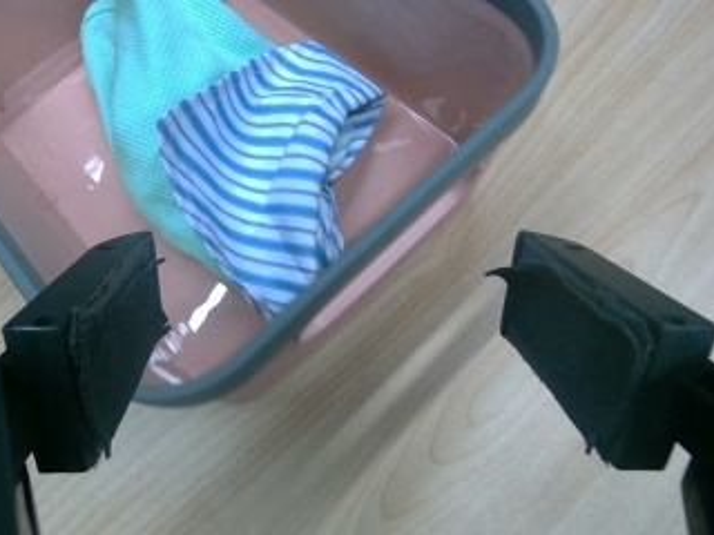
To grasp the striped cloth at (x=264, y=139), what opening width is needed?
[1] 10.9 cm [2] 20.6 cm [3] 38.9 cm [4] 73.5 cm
[1] 10.9 cm
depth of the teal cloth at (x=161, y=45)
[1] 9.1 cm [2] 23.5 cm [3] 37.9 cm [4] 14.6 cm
[2] 23.5 cm
